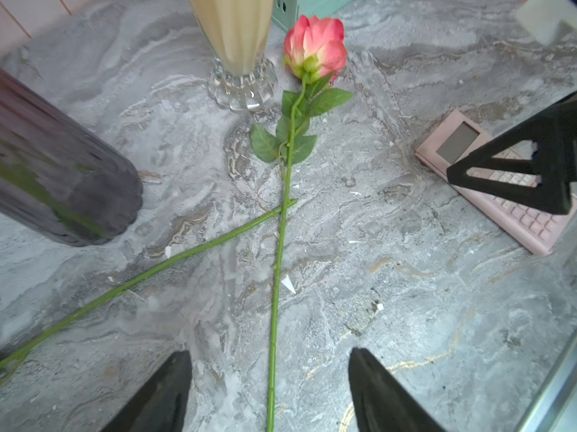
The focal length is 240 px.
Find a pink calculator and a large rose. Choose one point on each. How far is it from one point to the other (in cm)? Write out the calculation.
Pink calculator: at (536, 227), depth ≈ 25.0 cm
Large rose: at (315, 51), depth ≈ 27.3 cm
Gap across the image ≈ 29.1 cm
Depth gap = 27.3 − 25.0 = 2.3 cm
Distance = √(gap across the image² + depth gap²) = √(29.1² + 2.3²) = 29.2 cm
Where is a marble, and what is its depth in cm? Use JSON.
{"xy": [471, 327], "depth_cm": 23.7}
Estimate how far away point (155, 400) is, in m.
0.069
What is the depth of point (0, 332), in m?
0.234
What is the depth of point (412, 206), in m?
0.273
